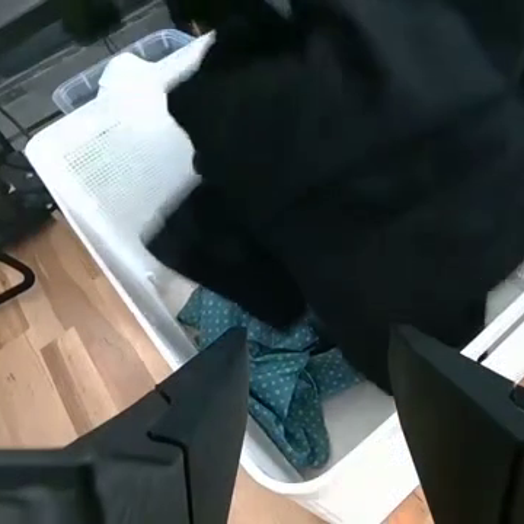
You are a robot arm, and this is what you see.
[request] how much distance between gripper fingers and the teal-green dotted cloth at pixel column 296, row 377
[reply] Around 11.2 inches.
